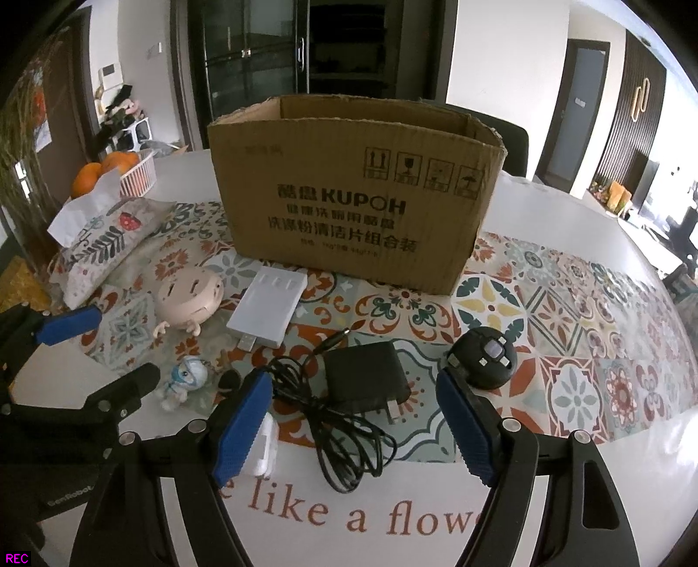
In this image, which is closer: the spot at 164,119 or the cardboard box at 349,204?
The cardboard box at 349,204
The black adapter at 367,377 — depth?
~17 cm
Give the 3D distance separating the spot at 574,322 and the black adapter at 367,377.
~26 cm
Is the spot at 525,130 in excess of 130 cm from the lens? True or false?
False
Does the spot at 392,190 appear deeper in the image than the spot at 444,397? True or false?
True
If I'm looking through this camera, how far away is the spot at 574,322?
~24 cm
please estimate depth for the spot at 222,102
~120 cm
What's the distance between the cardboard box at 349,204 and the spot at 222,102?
~174 cm
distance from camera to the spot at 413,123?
~25 cm
